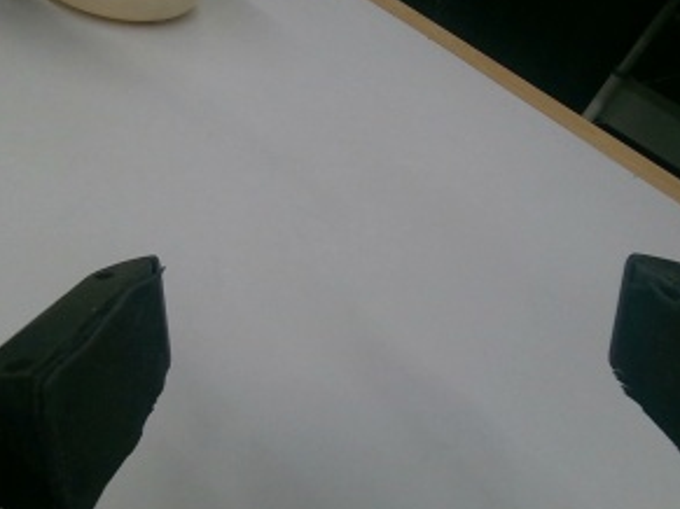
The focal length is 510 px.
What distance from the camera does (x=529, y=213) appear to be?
293 millimetres

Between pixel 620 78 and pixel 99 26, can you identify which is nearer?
pixel 99 26

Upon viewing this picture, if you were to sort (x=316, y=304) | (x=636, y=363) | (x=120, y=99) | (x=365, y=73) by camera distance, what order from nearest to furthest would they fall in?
(x=636, y=363) → (x=316, y=304) → (x=120, y=99) → (x=365, y=73)

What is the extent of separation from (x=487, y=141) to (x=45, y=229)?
265mm

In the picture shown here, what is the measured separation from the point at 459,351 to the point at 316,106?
17.2cm

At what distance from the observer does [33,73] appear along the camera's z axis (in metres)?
0.245

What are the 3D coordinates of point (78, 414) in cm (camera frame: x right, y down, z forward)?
(-3.3, 2.0, 6.5)

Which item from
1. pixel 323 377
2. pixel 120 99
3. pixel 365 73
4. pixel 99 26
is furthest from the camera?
pixel 365 73

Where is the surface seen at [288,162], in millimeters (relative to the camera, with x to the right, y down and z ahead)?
(-26, -47, 258)

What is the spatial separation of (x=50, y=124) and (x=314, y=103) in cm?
14.3

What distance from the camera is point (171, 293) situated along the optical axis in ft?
0.605

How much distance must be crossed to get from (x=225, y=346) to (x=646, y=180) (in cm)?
37.4

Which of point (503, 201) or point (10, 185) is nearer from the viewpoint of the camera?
point (10, 185)

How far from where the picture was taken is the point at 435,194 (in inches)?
10.89

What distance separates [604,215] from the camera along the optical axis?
1.040ft

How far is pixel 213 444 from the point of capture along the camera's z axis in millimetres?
153

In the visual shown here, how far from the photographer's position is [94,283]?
0.267 ft

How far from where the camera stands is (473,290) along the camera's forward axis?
234 millimetres

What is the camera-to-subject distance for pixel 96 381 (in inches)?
2.73

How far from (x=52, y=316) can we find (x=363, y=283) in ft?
0.503

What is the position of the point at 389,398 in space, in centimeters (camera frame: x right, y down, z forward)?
(1.8, 5.1, 18.2)

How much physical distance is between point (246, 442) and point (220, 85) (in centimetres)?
20.5

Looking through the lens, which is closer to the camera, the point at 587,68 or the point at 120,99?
the point at 120,99
